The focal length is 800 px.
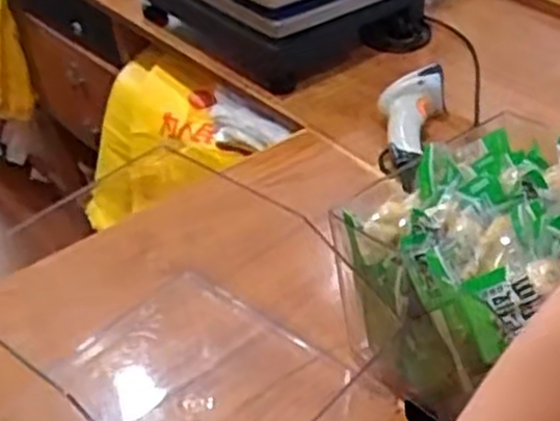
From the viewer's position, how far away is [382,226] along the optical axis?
616 mm

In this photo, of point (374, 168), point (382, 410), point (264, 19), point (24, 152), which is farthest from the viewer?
point (24, 152)

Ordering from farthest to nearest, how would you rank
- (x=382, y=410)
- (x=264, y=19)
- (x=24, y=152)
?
(x=24, y=152), (x=264, y=19), (x=382, y=410)

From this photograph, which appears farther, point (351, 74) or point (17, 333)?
point (351, 74)

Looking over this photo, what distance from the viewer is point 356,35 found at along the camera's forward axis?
1086mm

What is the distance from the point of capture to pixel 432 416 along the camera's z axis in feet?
2.06

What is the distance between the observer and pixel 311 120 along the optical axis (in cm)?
98.9

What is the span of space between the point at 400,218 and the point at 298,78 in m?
0.49

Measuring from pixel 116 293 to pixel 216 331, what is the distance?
0.14m

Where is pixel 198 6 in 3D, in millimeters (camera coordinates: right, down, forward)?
(-107, -273, 1091)

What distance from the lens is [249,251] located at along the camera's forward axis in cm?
79.9

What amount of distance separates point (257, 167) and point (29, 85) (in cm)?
106.5

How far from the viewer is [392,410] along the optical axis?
2.115ft

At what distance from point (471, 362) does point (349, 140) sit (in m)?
0.43

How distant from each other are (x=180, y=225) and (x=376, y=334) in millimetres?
261

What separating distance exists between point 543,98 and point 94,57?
79.2 centimetres

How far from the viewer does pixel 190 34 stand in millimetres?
1150

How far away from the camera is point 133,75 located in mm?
1315

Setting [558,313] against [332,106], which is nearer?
[558,313]

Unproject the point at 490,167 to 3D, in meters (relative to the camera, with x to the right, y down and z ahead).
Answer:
(0.172, -0.035, 0.637)

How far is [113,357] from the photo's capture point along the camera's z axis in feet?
2.25

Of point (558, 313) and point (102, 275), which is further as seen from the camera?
point (102, 275)

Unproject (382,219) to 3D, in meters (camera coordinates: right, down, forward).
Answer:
(0.080, 0.007, 0.613)
